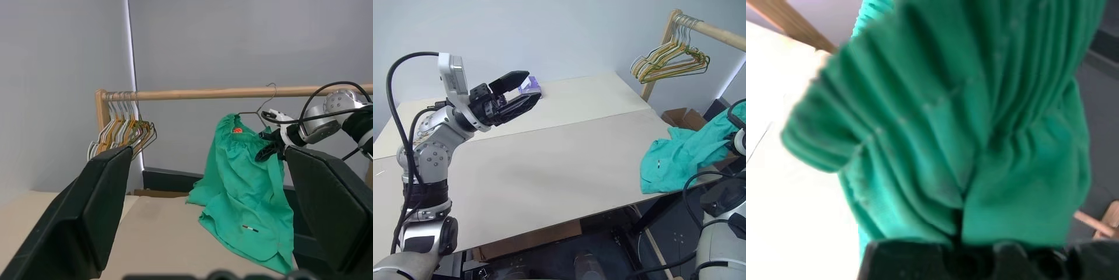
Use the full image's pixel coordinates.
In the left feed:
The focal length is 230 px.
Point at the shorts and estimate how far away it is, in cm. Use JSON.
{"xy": [244, 186], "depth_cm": 55.1}
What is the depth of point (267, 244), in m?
0.45
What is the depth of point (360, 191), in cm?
6.5
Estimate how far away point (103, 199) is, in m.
0.07
